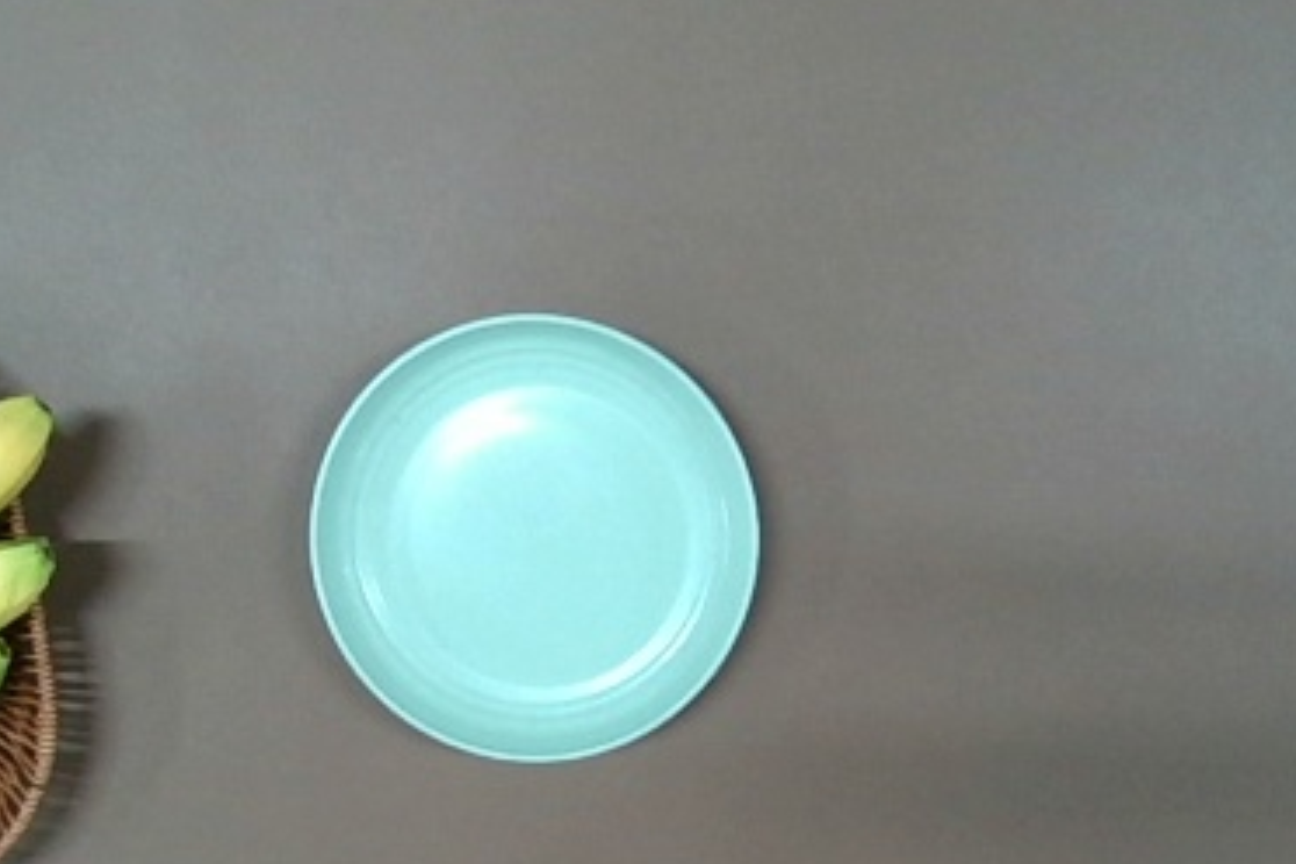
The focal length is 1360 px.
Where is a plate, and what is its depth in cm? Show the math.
Pixel: (534, 534)
Opposite edges: (311, 540), (761, 540)
Span in the image = 761 - 311 = 450 px
True span ≈ 20.0 cm
Depth = focal length * true span / span in the image = 1360 * 20.0 / 450 = 60.4 cm
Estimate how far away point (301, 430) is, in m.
0.616
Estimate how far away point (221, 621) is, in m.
0.632
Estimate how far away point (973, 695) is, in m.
0.631
